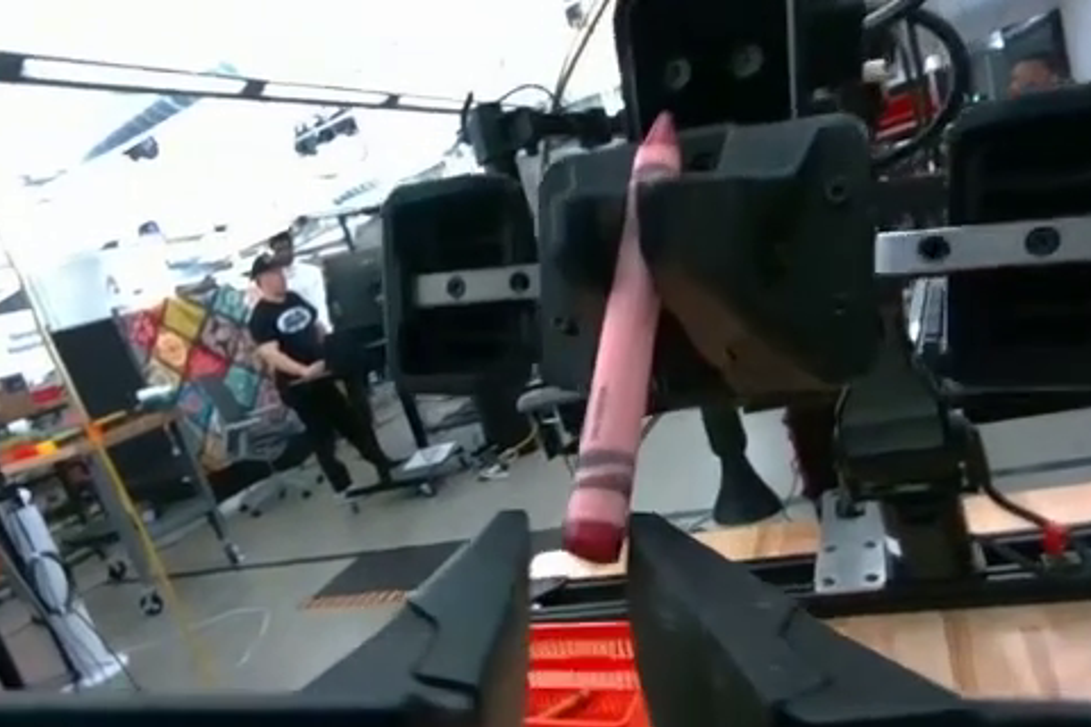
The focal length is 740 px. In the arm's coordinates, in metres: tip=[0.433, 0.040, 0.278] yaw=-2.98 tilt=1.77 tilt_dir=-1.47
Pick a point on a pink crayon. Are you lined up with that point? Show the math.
Pink crayon: pixel (594, 525)
Spot straight below the gripper: (581, 543)
Error right in the picture: about 0.002 m
Error up in the picture: about -0.002 m
Picture right, in the arm's axes = (cos(yaw), sin(yaw)) = (cos(-2.98), sin(-2.98)) = (-0.987, -0.161)
Picture up, in the arm's axes = (-sin(yaw), cos(yaw)) = (0.161, -0.987)
Move = error right * picture right + error up * picture up = 0.002 * (-0.987, -0.161) + (-0.002) * (0.161, -0.987) = (-0.002, 0.002) m
Target = tip + move = (0.433, 0.040) + (-0.002, 0.002) = (0.431, 0.042) m
Length of the move = sqrt((-0.002)^2 + 0.002^2) = 0.003 m
Lined up (within 0.02 m)? 0.003 < 0.02, so yes
